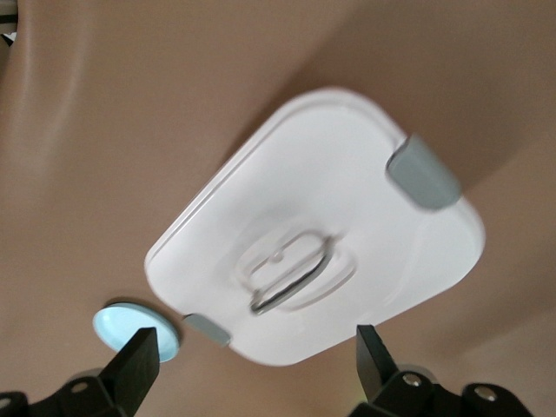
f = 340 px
Locate the box and estimate the distance from the camera (m). It may not be in the frame, in which case answer 'unknown'.
=> [321, 226], 0.316m
